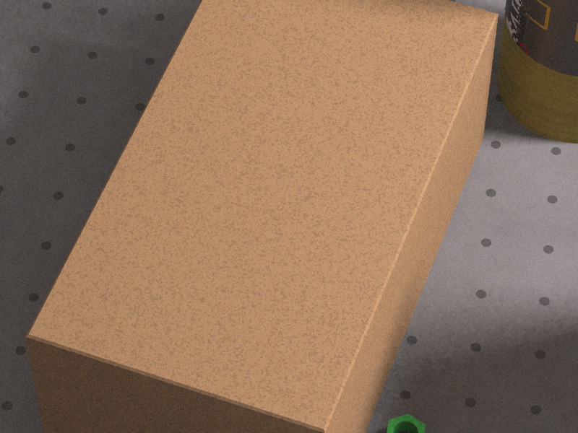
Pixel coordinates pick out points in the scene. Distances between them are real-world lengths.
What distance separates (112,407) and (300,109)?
0.399 feet

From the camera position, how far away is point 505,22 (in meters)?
0.803

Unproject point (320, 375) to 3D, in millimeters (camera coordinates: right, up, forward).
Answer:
(10, -50, 671)

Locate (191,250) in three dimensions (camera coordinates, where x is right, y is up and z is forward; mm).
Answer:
(-32, -11, 698)

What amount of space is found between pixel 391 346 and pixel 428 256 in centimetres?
4.1

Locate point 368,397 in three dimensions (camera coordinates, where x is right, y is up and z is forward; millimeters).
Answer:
(27, -61, 726)

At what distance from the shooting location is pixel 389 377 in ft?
2.482

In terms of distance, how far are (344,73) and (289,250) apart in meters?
0.076

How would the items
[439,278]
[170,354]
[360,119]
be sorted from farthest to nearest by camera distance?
1. [439,278]
2. [360,119]
3. [170,354]

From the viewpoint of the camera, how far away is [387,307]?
708 mm

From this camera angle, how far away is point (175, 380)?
670 mm

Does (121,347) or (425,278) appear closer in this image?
(121,347)

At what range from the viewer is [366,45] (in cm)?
74.9

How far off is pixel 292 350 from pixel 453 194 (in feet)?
0.430

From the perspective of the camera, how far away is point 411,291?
751 millimetres

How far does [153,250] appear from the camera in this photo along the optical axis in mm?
698

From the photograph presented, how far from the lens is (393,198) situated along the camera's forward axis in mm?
710

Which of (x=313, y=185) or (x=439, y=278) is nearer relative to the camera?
(x=313, y=185)

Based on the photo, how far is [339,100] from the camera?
73.4 cm

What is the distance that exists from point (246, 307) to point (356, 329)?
0.119 ft

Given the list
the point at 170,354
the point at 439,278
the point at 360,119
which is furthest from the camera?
the point at 439,278

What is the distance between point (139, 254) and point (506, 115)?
0.625 ft
